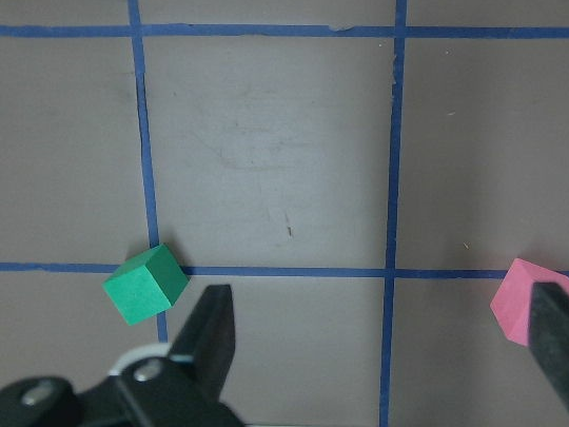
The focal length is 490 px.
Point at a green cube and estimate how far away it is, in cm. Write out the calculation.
Location: (145, 285)
Endpoints: (130, 260), (163, 310)
Apparent size = sqrt((163 - 130)**2 + (310 - 260)**2) = 60 px
Real size ~ 5.9 cm
Distance from the camera = focal length * real size / apparent size = 490 * 5.9 / 60 = 48.2 cm
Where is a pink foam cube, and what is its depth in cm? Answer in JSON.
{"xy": [511, 303], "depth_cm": 46.9}
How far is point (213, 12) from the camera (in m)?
0.441
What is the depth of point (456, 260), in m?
0.500
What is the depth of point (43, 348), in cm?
53.1
